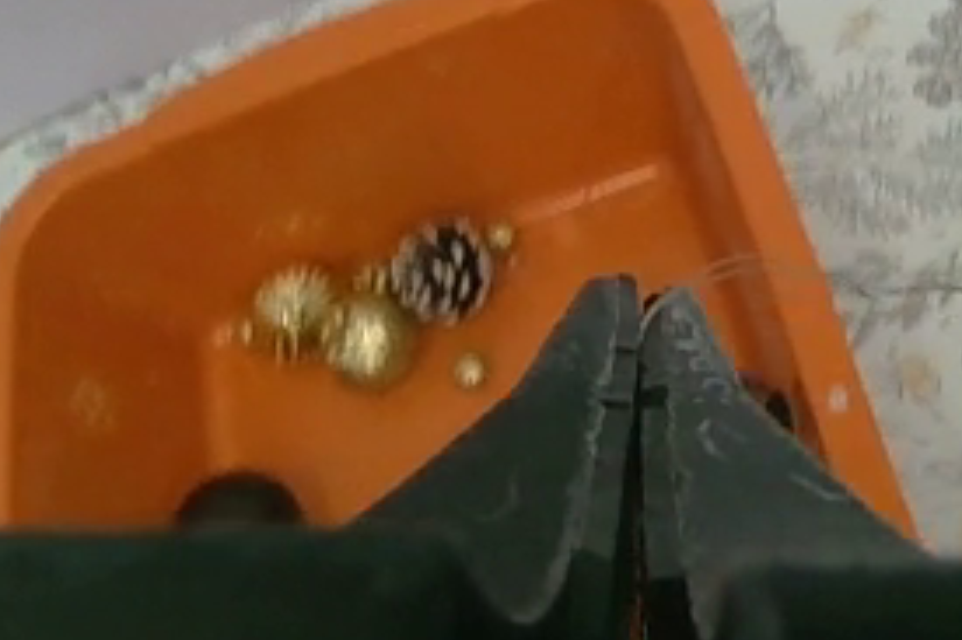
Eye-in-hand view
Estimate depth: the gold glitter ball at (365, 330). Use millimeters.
519 mm.
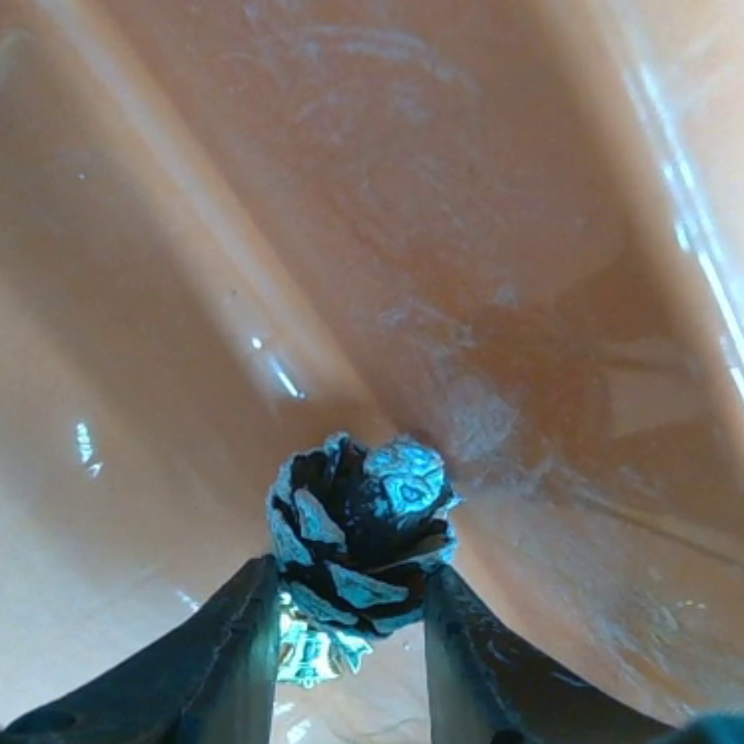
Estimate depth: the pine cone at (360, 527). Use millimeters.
145 mm.
